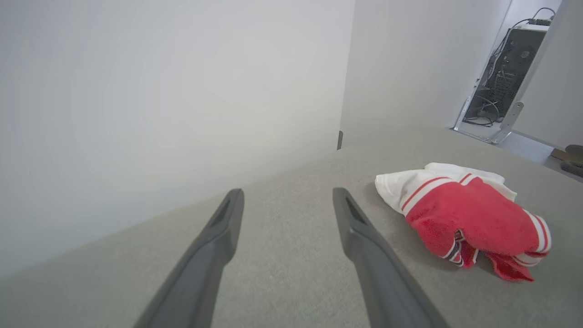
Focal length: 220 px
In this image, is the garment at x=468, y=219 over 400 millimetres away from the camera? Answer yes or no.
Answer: no
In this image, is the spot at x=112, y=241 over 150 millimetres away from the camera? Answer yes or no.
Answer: yes
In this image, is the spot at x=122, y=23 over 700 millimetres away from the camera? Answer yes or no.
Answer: no
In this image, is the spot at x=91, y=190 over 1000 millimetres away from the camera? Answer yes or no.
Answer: no
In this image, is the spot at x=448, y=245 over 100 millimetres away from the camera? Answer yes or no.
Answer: yes
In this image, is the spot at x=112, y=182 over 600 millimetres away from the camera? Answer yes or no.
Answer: no
